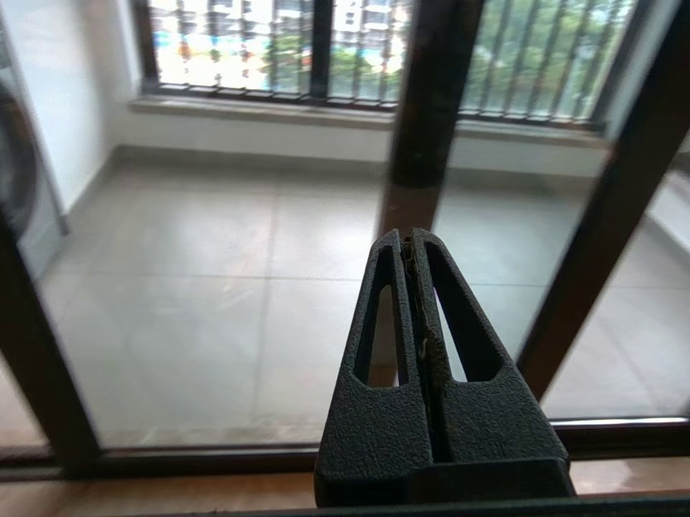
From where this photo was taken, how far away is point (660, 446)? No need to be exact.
approximately 1.24 m

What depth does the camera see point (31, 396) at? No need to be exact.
approximately 0.87 m

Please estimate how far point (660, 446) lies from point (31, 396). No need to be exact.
approximately 1.54 m

